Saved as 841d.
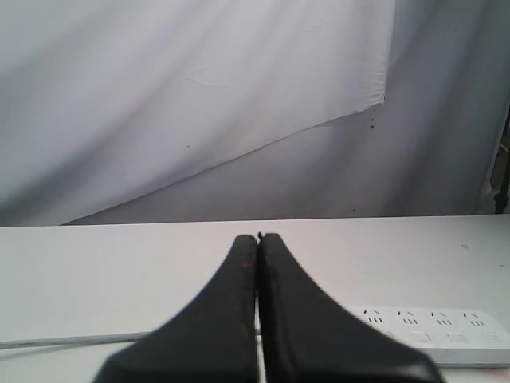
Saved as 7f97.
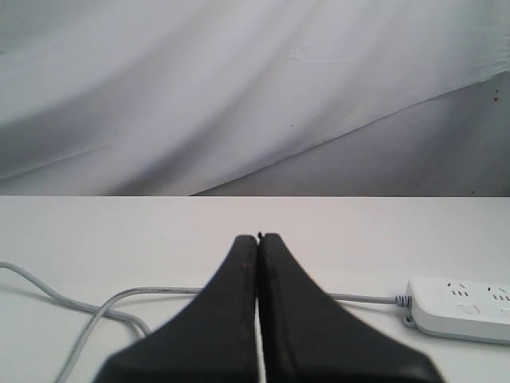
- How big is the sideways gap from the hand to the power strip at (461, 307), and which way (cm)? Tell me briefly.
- Should be 20.9 cm right.
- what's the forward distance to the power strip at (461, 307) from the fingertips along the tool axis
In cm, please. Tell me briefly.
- 22.8 cm forward.
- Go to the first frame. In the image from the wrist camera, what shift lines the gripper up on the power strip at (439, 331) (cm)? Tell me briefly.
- You'd go 20.2 cm right and 24.4 cm down.
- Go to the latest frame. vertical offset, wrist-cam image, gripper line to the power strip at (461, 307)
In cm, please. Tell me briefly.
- Target offset 19.5 cm down.
